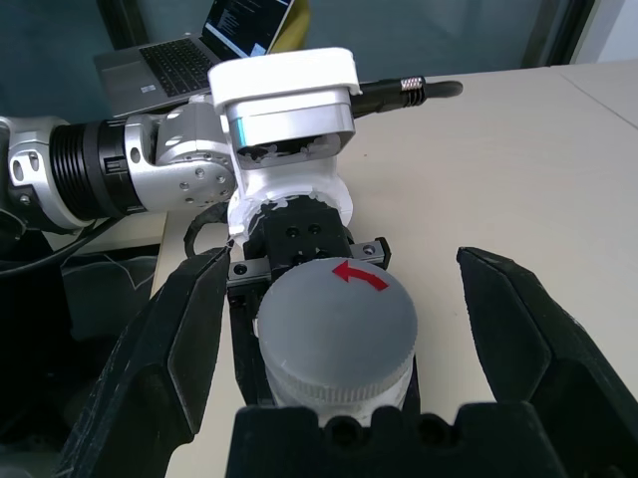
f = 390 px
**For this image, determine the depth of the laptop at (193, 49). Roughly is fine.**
I'd say 65 cm.

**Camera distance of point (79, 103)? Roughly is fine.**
I'd say 102 cm.

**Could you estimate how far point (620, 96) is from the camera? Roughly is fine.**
59 cm or so.

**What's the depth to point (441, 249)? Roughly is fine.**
Looks like 36 cm.

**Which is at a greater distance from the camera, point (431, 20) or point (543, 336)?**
My answer is point (431, 20).

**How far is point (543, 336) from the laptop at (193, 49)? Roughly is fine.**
approx 71 cm

